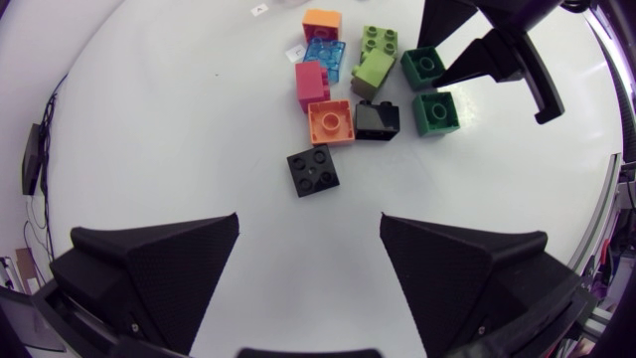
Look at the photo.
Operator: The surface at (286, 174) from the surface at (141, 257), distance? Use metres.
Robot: Approx. 0.146 m.
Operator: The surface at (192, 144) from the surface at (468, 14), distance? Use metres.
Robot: Approx. 0.279 m.
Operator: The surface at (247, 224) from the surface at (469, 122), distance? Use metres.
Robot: Approx. 0.221 m.
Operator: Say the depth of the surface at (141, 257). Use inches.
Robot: Approx. 1.6 in.
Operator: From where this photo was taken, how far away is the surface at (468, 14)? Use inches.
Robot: Approx. 4.7 in.
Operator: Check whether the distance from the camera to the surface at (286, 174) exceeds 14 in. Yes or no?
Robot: No.
